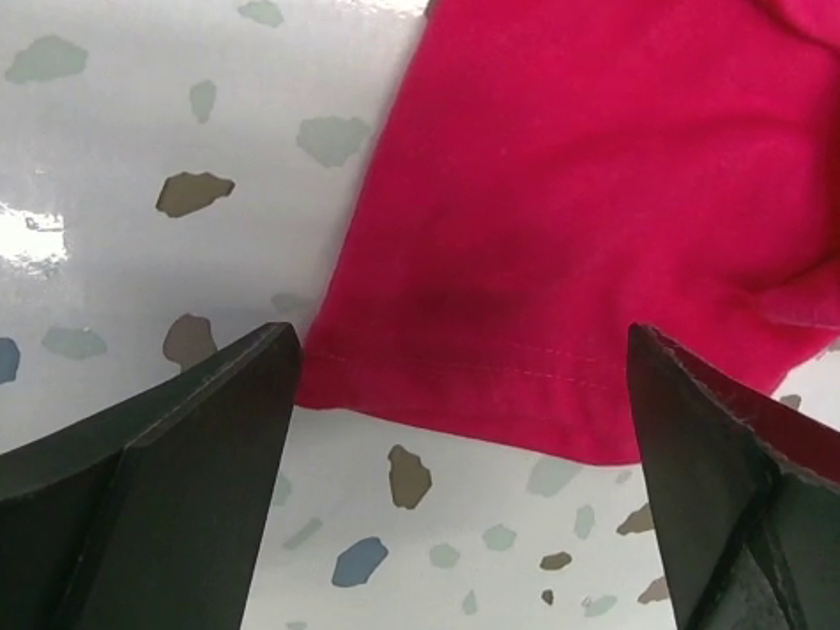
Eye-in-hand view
Q1. How far would the fingers have to move in a straight line to touch the pink fabric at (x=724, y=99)? Tell me briefly.
A1. The pink fabric sits 9.2 centimetres from the gripper's fingertips.

